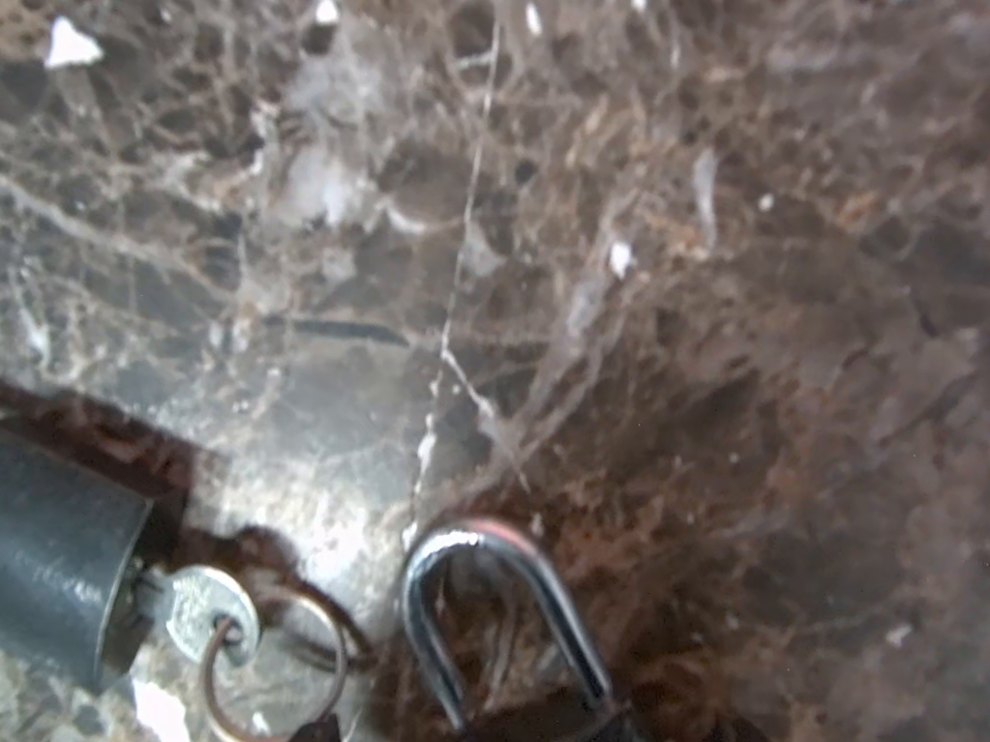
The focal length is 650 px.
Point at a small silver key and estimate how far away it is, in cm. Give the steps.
Location: (189, 600)
Edge pixels: (198, 565), (198, 662)
Size in the image = 662 − 565 = 97 px
Physical size ≈ 1.5 cm
Distance from the camera = focal length × physical size / size in the image = 650 × 1.5 / 97 = 10.1 cm
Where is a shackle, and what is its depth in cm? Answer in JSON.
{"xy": [485, 536], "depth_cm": 9.5}
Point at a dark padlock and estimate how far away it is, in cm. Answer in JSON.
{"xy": [46, 536], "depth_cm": 9.2}
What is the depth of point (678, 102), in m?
0.083
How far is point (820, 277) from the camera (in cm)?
8.5
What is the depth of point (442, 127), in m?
0.088
